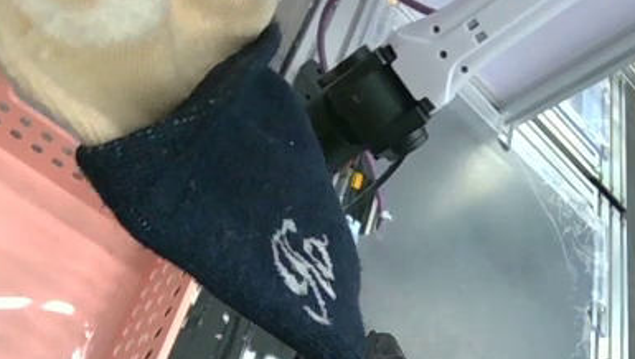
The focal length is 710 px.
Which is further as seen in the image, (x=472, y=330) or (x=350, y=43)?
(x=350, y=43)

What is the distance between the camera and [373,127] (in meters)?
0.55

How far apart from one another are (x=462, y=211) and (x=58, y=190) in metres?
0.45

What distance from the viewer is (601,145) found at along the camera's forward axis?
3.689ft

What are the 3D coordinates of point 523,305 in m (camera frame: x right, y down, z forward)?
(0.235, 0.144, 0.789)

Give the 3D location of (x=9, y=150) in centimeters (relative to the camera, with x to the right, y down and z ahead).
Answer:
(-19.4, -1.7, 46.5)

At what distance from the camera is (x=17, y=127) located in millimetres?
453

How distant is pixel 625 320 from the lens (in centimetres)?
94.1

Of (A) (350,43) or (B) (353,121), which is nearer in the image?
(B) (353,121)

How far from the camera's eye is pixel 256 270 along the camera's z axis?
0.312 feet

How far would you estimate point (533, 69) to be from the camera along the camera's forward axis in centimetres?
89.1

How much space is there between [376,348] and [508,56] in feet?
2.69

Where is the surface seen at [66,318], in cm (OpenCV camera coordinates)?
(-15.5, 8.7, 44.5)

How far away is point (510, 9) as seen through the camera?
0.48 meters

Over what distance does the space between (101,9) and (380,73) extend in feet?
1.50

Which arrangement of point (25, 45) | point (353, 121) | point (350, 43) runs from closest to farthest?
point (25, 45), point (353, 121), point (350, 43)

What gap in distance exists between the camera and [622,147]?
118.7 cm

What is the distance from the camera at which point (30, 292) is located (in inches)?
17.31

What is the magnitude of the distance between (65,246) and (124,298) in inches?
1.98

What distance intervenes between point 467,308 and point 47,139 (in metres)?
0.44

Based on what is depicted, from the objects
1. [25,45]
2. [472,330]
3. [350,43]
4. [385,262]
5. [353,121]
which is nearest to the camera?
[25,45]
